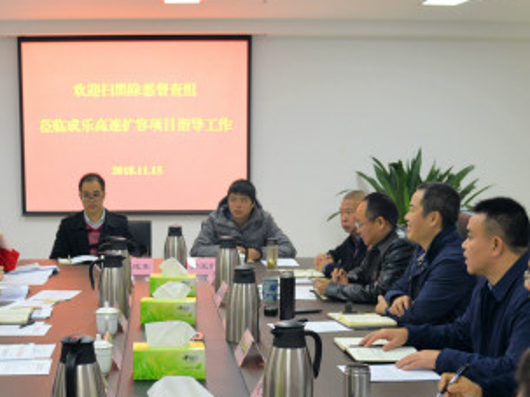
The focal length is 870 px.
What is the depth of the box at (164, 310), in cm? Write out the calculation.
Endpoints: (140, 311), (195, 311)
Physical size ≈ 23.7 cm
Size in pixels = 195 − 140 = 55 px
Distance from the camera = focal length × physical size / size in pixels = 870 × 23.7 / 55 = 374.9 cm
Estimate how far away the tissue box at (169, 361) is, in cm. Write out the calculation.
Endpoints: (132, 361), (205, 361)
Physical size ≈ 24.0 cm
Size in pixels = 205 − 132 = 73 px
Distance from the camera = focal length × physical size / size in pixels = 870 × 24.0 / 73 = 286.0 cm
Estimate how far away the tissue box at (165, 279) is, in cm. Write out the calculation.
Endpoints: (148, 283), (195, 281)
Physical size ≈ 24.0 cm
Size in pixels = √((195 − 148)² + (283 − 281)²) = 47 px
Distance from the camera = focal length × physical size / size in pixels = 870 × 24.0 / 47 = 444.3 cm
